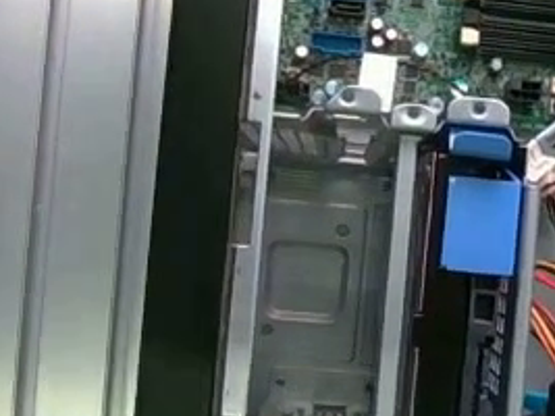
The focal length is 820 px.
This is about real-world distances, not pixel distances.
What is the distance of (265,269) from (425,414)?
16.4 centimetres

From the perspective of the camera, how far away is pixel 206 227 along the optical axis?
0.692ft

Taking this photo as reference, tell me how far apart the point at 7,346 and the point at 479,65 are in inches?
9.75

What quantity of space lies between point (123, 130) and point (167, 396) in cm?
20.2

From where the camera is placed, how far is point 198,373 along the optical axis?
0.692 feet

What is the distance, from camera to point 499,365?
0.228 meters

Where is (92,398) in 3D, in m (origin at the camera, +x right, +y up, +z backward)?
(-0.082, -0.087, -0.391)

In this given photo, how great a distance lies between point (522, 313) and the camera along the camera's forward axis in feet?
0.755

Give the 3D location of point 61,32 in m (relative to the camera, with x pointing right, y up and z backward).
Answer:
(-0.096, 0.080, -0.394)

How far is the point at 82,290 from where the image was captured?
0.392 metres

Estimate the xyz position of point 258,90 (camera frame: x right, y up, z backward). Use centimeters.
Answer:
(-0.4, 3.0, -21.6)

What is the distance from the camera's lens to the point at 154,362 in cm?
21.1

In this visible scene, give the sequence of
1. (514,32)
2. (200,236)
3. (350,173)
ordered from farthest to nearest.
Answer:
(350,173)
(514,32)
(200,236)

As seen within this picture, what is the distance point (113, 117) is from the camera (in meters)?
0.392

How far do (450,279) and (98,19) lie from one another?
0.235 meters

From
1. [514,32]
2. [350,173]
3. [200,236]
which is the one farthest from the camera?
[350,173]

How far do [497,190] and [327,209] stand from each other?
0.531 feet

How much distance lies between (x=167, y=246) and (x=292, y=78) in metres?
0.168

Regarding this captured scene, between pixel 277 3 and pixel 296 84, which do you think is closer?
pixel 277 3

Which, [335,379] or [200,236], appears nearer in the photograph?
[200,236]

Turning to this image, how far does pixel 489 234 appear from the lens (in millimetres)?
222

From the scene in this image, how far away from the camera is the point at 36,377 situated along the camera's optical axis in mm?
393

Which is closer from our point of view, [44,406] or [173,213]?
[173,213]
